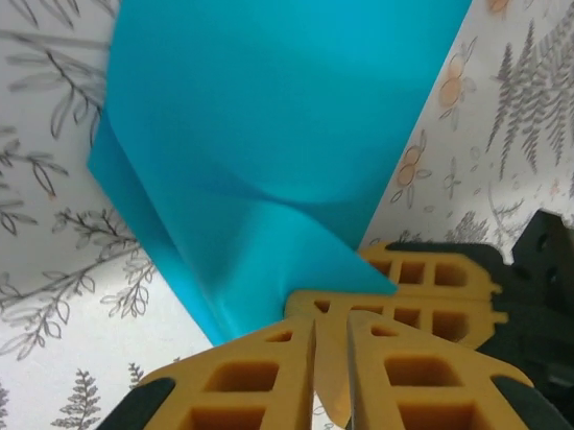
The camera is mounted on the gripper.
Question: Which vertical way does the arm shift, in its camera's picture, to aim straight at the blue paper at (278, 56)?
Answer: up

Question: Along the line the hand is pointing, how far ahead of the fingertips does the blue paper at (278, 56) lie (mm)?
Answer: 41 mm

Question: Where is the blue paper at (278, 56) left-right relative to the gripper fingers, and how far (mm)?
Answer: left: 14 mm

